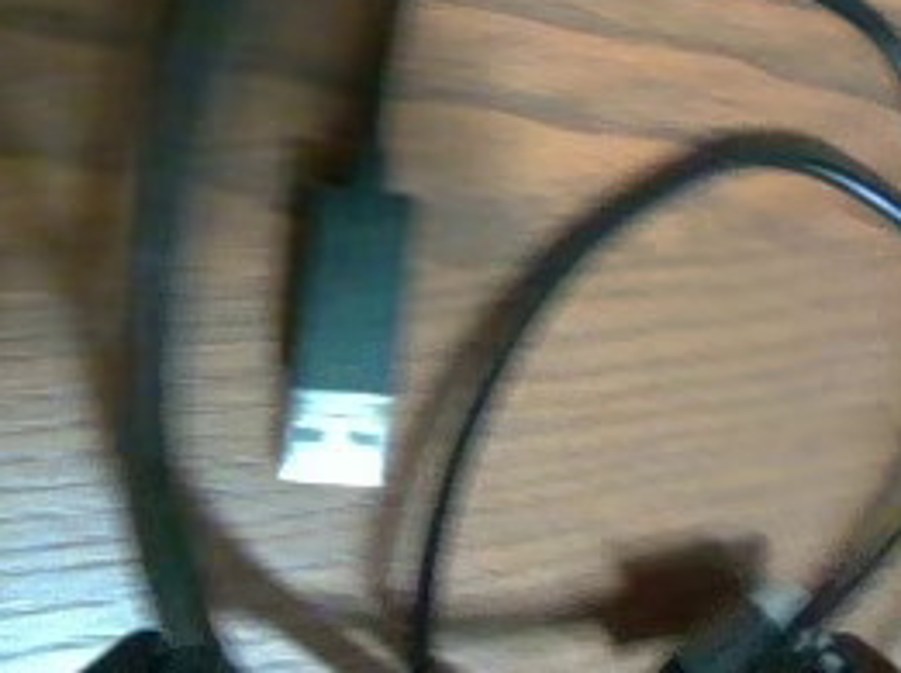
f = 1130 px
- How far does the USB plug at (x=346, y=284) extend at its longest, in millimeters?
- It's 41 mm long.
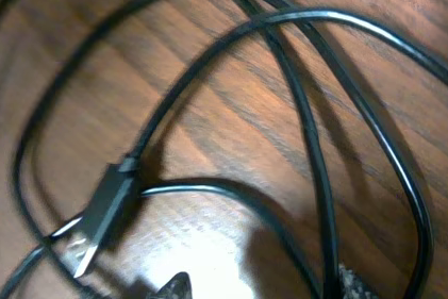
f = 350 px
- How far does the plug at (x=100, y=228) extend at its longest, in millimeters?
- It's 51 mm long.
